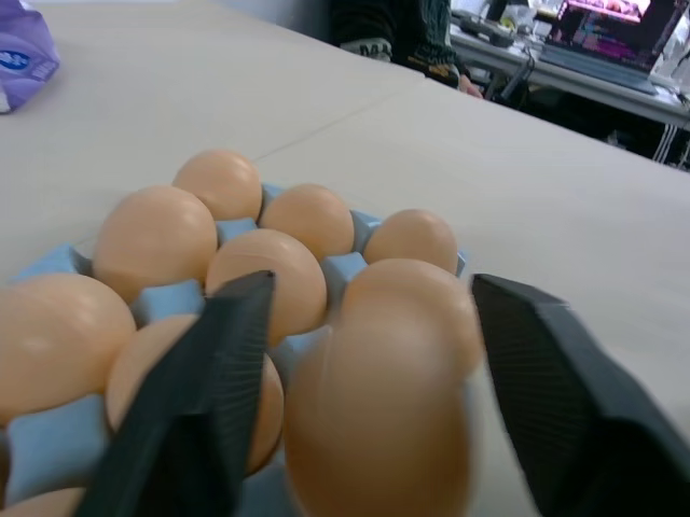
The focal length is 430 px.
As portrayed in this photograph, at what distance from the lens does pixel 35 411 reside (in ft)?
0.340

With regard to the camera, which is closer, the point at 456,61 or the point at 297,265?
the point at 297,265

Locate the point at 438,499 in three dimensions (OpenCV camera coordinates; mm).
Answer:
(19, 48, 84)

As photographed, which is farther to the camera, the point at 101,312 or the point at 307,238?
the point at 307,238

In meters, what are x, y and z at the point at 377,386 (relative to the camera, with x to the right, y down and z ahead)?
(0.008, 0.028, 0.092)

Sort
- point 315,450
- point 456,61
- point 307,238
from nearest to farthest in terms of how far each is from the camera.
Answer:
point 315,450 < point 307,238 < point 456,61

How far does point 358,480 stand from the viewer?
83mm

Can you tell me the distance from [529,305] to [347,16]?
2.974ft

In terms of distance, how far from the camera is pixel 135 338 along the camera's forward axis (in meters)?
0.119

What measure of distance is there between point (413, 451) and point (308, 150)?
0.919ft

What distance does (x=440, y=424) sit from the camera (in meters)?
0.090

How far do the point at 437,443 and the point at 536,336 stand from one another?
0.032 m

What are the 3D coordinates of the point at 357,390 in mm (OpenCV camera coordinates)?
(3, 28, 92)

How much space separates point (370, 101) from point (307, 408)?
0.425 m

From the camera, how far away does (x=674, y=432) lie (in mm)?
60

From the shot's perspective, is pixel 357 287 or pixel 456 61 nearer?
pixel 357 287

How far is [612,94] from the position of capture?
116.1 centimetres

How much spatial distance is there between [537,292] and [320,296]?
79 millimetres

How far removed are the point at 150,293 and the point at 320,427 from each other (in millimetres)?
86

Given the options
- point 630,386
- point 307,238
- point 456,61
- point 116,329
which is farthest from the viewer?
point 456,61

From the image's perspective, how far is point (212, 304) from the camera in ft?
0.281

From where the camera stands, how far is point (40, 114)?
28.5cm

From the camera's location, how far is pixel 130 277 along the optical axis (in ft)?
0.484
